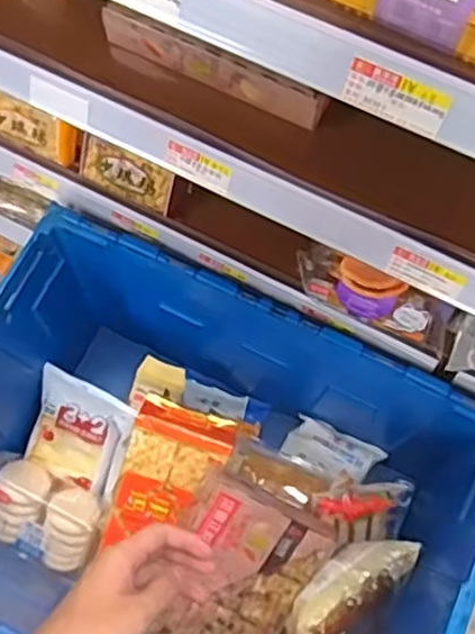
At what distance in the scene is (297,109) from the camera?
0.61 m

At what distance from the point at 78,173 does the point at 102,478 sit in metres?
0.40

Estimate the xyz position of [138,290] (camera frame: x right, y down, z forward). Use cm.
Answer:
(-13.3, -3.7, 97.9)

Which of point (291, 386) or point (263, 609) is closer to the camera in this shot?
point (263, 609)

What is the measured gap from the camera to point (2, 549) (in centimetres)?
98.4

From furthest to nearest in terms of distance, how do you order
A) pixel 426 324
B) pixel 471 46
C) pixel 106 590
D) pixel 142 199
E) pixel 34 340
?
pixel 34 340 > pixel 142 199 > pixel 426 324 > pixel 106 590 > pixel 471 46

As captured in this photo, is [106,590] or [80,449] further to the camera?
[80,449]

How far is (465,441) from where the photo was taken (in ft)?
2.95

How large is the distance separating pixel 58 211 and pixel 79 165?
59mm

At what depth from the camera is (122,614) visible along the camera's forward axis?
0.52m

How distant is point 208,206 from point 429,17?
0.48m

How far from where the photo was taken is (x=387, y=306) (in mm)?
745

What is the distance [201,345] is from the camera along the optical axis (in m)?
1.04

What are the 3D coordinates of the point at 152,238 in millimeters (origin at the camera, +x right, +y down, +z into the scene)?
(-99, -91, 839)

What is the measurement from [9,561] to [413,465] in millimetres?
548

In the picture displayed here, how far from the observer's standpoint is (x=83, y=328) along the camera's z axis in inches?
40.90

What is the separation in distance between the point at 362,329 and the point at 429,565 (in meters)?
0.31

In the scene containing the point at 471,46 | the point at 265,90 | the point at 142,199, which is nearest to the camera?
the point at 471,46

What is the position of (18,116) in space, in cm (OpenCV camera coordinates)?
(-25.8, -23.7, 84.4)

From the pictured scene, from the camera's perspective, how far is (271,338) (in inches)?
39.76

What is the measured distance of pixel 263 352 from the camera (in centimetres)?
101.7

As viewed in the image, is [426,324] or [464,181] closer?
[464,181]

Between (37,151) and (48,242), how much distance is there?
11.2cm
